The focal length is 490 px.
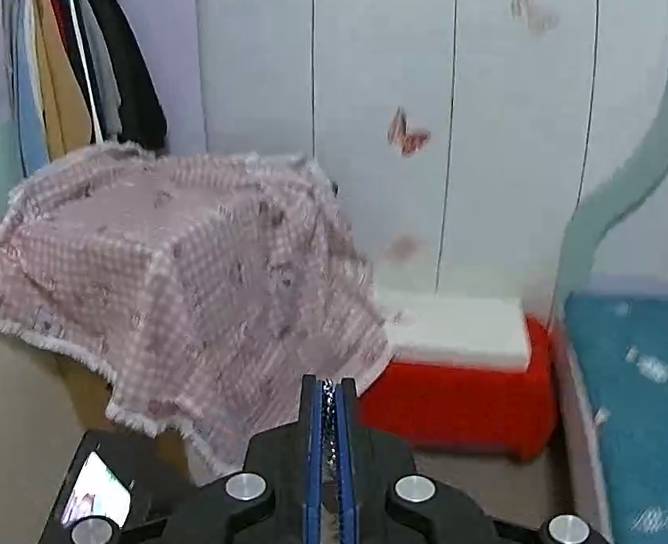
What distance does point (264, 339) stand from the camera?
114.4cm

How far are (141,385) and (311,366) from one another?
20.94 inches

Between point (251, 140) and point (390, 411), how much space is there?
89.7cm

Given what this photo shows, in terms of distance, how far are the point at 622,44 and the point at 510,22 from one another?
32.8 cm

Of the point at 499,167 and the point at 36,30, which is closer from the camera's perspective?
the point at 36,30

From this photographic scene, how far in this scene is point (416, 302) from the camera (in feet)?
4.878

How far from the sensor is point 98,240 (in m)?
0.838

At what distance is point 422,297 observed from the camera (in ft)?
4.987

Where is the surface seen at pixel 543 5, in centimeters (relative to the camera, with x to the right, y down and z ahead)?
(56.8, -71.4, 110.3)

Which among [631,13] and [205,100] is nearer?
[631,13]

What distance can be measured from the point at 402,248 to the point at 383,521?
1.453 metres

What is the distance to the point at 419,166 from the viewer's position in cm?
138.8

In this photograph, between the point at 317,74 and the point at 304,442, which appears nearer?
the point at 304,442

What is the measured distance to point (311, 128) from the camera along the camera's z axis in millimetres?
1409

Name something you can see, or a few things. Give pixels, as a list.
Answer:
- thin chain (326, 428)

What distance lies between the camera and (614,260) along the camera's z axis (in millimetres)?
1338

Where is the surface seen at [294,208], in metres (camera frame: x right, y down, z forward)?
(-0.092, -0.149, 1.148)

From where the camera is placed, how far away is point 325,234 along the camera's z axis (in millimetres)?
1215
